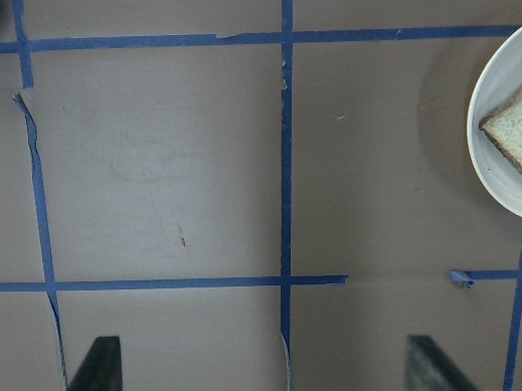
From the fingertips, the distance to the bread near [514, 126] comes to 37.6 centimeters.
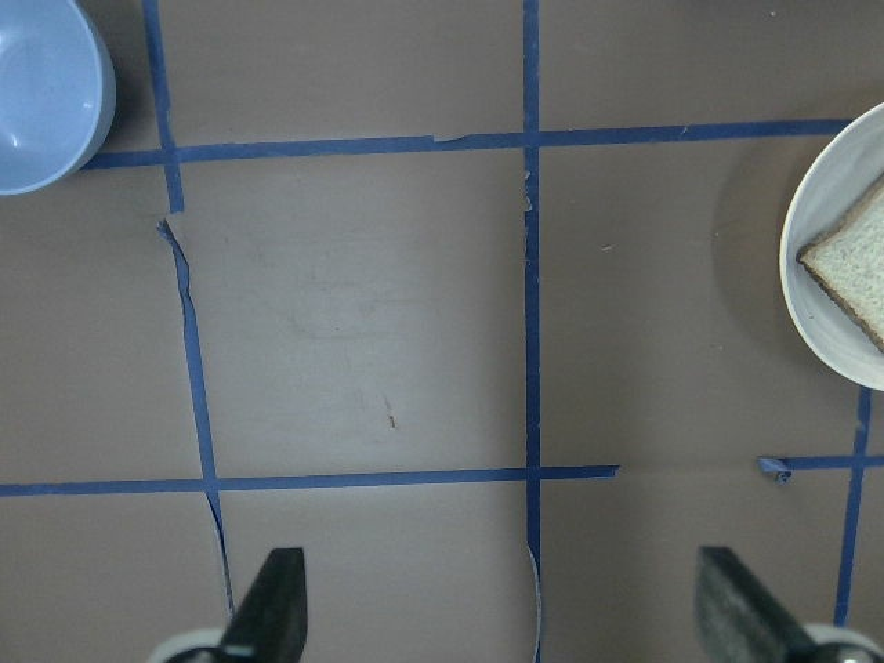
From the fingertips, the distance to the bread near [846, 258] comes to 37.6 centimeters.
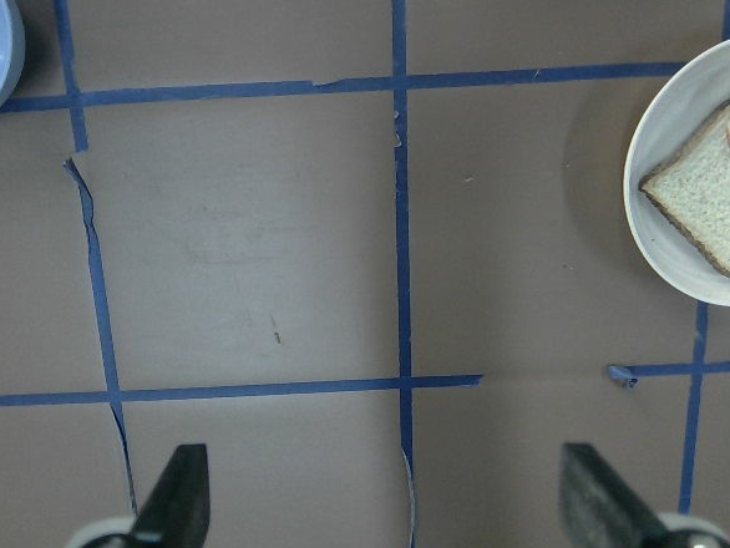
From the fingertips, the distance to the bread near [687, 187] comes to 37.4 centimeters.
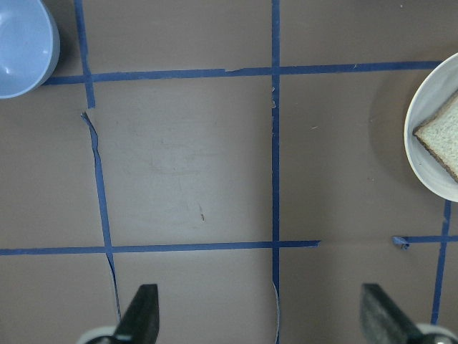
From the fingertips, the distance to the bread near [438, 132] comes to 37.6 centimeters.
